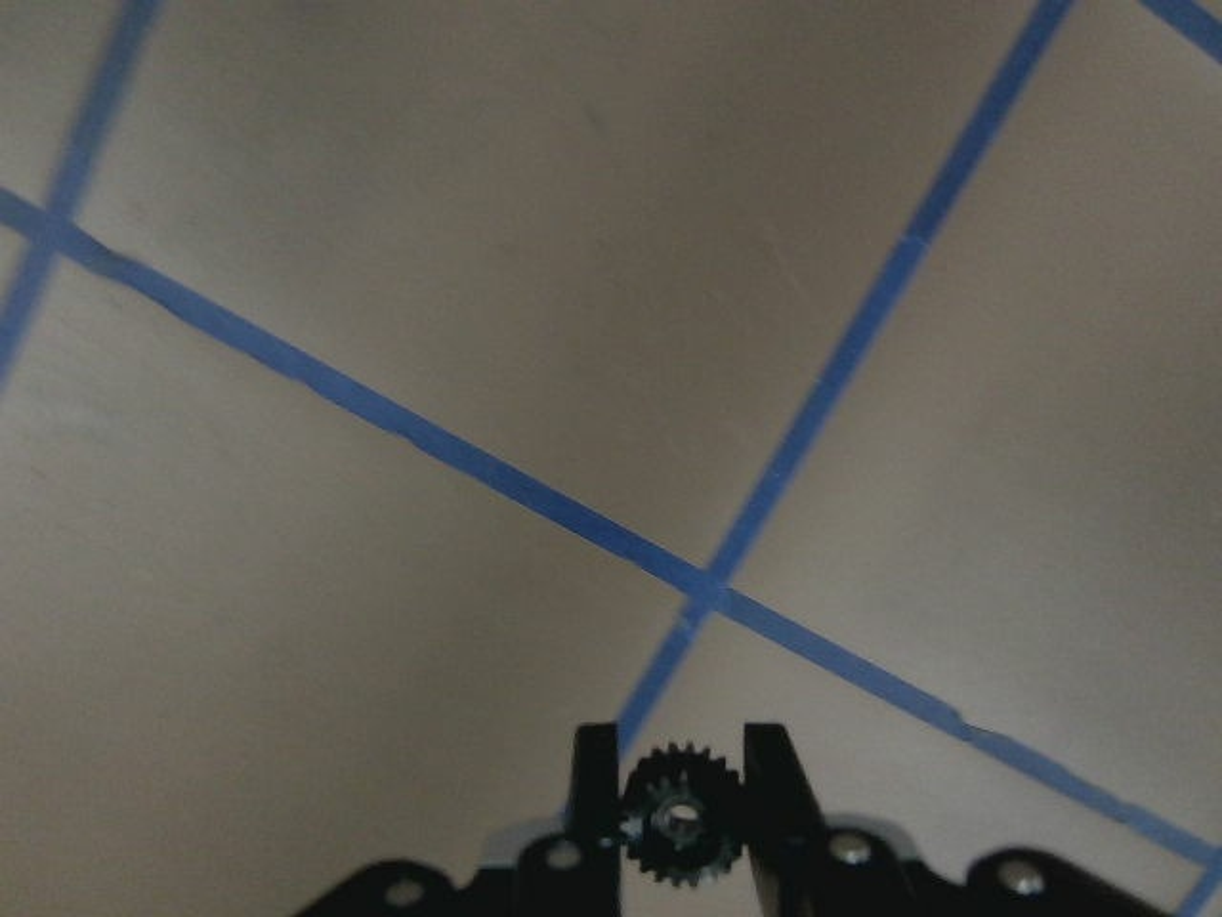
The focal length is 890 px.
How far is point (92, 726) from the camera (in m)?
0.312
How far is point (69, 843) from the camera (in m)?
0.320
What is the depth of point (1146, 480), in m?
0.316
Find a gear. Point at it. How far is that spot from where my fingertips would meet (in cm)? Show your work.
Where the fingertips would meet: pixel (680, 778), depth ≈ 16.0 cm
Gear: pixel (680, 803), depth ≈ 13.3 cm
Forward = object depth - fingertip depth = 13.3 - 16.0 = -2.7 cm
Right of the fingertips ≈ -0.2 cm
Down from the fingertips ≈ -0.6 cm
Distance = sqrt(forward^2 + right^2 + down^2) = sqrt((-2.7)^2 + (-0.2)^2 + (-0.6)^2) = 2.8 cm
